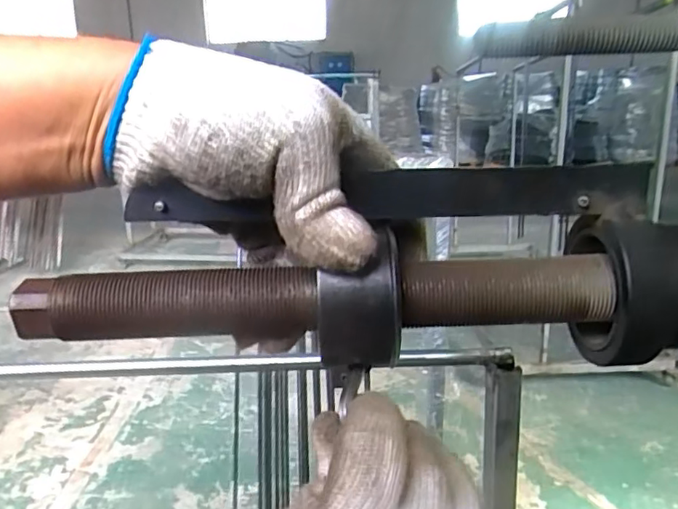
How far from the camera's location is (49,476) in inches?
84.71

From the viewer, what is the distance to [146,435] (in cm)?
237.5

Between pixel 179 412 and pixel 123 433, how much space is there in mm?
235

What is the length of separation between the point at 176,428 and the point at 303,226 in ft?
7.804

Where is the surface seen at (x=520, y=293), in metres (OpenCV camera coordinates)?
(0.082, 0.018, 0.264)

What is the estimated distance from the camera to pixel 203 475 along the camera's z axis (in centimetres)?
212.8

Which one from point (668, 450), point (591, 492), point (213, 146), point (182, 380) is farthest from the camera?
point (182, 380)

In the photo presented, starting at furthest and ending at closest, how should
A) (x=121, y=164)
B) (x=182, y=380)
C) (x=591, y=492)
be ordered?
(x=182, y=380) > (x=591, y=492) > (x=121, y=164)

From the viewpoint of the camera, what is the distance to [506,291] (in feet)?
0.864

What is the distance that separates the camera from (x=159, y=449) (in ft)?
7.483

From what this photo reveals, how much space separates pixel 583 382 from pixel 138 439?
1.923m

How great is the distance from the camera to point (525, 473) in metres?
2.049

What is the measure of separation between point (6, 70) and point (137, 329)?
0.410 ft

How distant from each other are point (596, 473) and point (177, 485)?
1.490 meters

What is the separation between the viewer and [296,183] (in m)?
0.241

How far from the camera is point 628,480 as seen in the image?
2035 millimetres

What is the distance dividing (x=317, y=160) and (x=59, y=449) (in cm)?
248.5

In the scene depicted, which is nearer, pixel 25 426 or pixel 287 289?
pixel 287 289

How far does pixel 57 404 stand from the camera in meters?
2.622

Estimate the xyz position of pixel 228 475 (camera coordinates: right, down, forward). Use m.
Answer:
(-0.405, 0.808, 2.138)

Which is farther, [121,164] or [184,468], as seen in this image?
[184,468]

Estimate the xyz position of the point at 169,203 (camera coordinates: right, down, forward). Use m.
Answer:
(-0.079, -0.024, 0.274)

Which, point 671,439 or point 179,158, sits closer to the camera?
point 179,158
